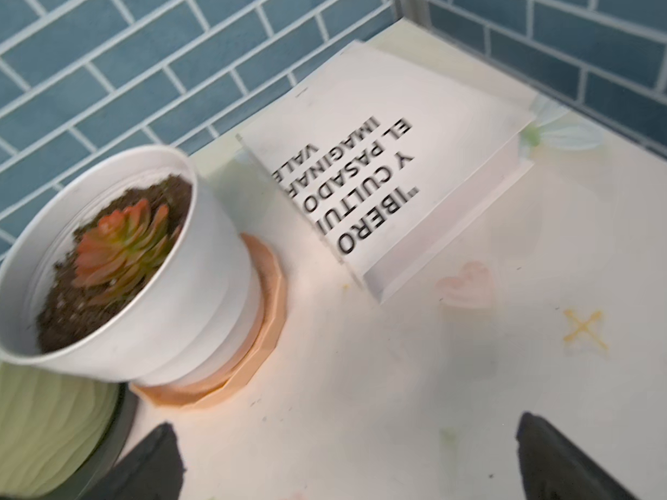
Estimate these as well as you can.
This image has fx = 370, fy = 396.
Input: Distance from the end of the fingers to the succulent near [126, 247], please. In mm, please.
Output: 181 mm
